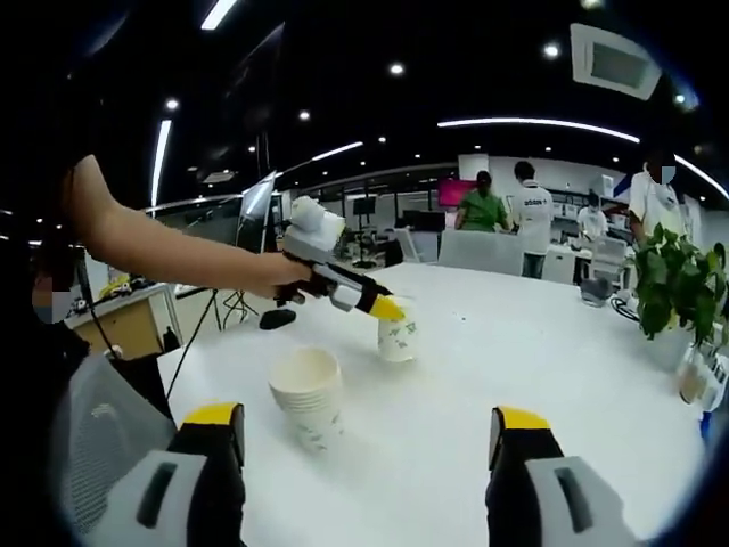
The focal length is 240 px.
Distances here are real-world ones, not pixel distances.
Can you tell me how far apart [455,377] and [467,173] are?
5135mm

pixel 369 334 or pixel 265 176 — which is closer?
pixel 369 334

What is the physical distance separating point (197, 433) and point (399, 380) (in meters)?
0.336

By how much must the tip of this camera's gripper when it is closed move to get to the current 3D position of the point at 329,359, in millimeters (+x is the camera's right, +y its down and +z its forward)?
(-48, 13, 113)

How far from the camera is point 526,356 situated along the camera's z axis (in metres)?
0.378

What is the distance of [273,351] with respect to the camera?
46.9cm

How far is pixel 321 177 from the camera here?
543.5cm

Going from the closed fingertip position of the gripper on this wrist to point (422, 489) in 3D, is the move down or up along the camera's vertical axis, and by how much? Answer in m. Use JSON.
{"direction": "down", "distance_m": 0.141}

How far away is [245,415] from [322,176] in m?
6.066

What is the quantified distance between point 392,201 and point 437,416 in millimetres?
5516

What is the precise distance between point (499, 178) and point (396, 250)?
2.729 meters

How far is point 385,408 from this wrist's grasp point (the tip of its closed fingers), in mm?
206

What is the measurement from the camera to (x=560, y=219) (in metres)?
3.397

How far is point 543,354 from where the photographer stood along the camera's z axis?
36.9 cm

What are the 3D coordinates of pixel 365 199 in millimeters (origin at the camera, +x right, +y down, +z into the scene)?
(-7, -1836, 4457)

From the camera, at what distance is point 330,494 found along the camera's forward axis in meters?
0.178

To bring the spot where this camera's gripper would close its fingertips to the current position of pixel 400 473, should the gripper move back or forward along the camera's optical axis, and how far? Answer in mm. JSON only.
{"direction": "forward", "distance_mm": 73}

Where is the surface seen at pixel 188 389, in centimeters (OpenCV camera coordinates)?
(-32.4, 17.5, 32.6)

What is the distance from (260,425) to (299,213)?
28.3 centimetres

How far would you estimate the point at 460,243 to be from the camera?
114.9cm

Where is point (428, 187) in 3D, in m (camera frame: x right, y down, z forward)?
(1.452, -2.436, 4.989)

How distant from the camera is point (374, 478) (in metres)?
0.198

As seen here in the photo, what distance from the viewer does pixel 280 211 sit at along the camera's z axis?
528.6 centimetres

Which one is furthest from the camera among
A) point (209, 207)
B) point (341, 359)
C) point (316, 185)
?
point (316, 185)

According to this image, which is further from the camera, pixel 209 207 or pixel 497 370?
pixel 209 207

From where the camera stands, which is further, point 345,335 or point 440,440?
point 345,335

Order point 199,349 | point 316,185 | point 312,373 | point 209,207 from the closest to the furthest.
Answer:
point 312,373, point 199,349, point 209,207, point 316,185
